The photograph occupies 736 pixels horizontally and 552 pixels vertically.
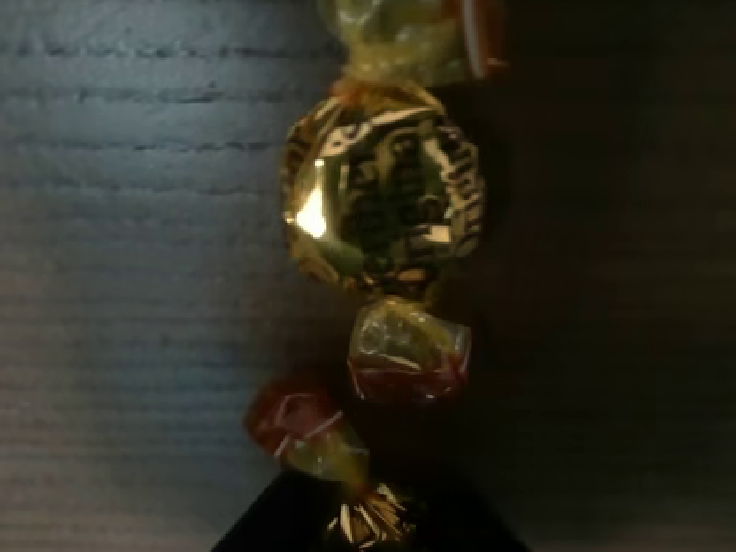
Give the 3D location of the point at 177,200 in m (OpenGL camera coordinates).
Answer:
(-0.025, 0.010, -0.076)

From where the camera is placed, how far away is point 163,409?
0.09 m

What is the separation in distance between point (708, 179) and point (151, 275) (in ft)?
0.24

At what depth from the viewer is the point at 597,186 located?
7.4cm

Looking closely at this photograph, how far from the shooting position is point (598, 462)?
0.09 m

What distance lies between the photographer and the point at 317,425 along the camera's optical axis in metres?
0.07

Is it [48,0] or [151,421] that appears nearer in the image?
[48,0]

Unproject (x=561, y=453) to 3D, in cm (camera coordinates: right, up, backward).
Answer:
(3.1, -2.8, -9.0)

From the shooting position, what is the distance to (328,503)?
7.5cm

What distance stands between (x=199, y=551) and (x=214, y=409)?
0.101 feet

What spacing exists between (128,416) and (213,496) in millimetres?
20

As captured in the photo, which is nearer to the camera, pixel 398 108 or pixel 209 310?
pixel 398 108

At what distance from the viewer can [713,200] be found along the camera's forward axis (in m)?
0.07

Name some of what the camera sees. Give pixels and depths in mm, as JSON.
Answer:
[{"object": "gold candy", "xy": [360, 526], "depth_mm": 75}]

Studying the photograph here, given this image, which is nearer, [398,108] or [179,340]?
[398,108]

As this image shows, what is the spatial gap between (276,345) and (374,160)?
0.116 ft

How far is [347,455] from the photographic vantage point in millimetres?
75

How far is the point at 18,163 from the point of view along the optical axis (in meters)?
0.07
